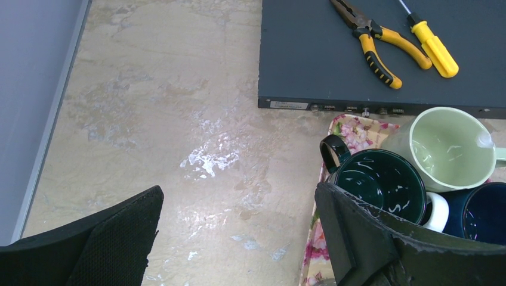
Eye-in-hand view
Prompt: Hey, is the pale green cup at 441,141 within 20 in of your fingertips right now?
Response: yes

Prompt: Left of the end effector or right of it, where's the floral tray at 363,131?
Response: right

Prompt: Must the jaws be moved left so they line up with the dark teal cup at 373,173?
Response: no

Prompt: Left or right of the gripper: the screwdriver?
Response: right

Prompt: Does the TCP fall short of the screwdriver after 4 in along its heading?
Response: yes

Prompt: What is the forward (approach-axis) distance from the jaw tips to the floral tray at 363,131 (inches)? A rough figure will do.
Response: roughly 7 in

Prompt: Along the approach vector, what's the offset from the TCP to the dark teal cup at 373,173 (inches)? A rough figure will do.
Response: roughly 4 in

